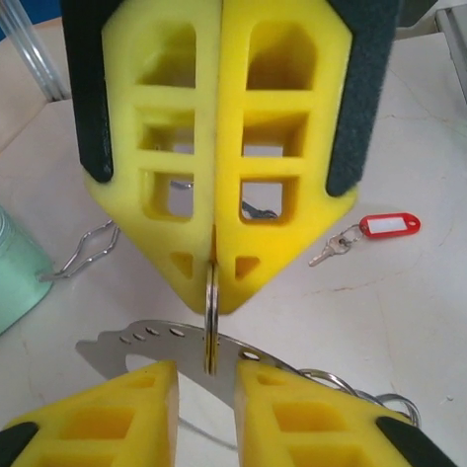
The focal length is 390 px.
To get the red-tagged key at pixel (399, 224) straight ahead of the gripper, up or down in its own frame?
down

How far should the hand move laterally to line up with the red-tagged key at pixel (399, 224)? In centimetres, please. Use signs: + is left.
-16.4

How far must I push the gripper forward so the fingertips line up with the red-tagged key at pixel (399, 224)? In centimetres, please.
22.7

